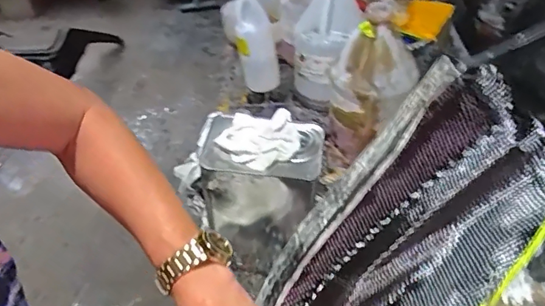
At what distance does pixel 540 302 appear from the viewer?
2.219 feet

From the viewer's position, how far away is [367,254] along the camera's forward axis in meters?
0.43

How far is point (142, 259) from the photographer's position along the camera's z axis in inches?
66.60

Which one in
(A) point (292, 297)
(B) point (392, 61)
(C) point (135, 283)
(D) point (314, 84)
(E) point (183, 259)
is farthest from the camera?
(C) point (135, 283)

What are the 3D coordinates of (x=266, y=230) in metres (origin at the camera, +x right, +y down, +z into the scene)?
(-0.010, 0.131, 0.796)

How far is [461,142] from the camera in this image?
40.1 cm

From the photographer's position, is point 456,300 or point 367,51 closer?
point 456,300

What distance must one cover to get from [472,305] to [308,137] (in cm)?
31.3

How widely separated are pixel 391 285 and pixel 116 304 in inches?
53.15

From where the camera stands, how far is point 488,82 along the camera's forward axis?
0.39 meters

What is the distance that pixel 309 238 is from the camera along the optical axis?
0.44m

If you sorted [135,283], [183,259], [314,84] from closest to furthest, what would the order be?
1. [183,259]
2. [314,84]
3. [135,283]

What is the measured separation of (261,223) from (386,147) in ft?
1.42

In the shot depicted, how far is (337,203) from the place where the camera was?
43.4cm

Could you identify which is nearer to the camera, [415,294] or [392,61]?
[415,294]

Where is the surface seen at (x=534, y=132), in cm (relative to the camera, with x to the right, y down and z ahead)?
(21.6, -1.7, 38.6)

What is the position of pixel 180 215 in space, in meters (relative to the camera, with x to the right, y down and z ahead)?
(-0.083, 0.057, 0.427)

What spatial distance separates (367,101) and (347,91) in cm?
4.0

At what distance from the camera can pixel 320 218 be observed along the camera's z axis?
447 millimetres

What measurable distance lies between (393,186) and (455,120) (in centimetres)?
7.8

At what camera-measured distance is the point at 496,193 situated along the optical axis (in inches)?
16.13

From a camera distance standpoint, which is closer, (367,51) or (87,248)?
(367,51)

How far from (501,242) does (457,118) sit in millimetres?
119
